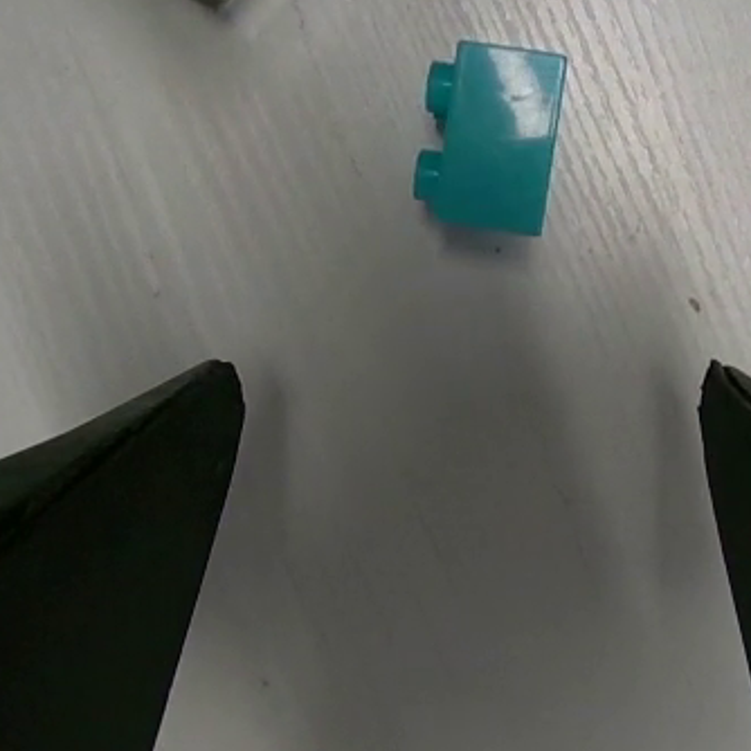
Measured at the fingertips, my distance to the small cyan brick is 1.7 inches.
